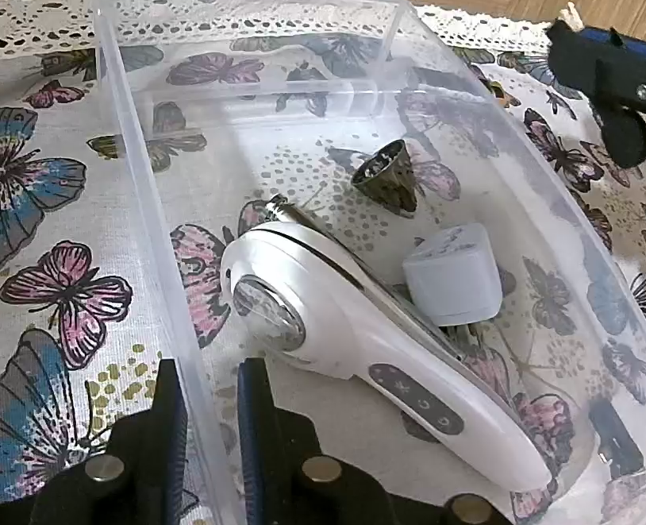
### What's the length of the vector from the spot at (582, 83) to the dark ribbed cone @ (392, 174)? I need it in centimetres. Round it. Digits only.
11

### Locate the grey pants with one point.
Not found.

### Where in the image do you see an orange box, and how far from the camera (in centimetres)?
Not found.

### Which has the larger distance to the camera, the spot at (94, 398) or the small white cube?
small white cube

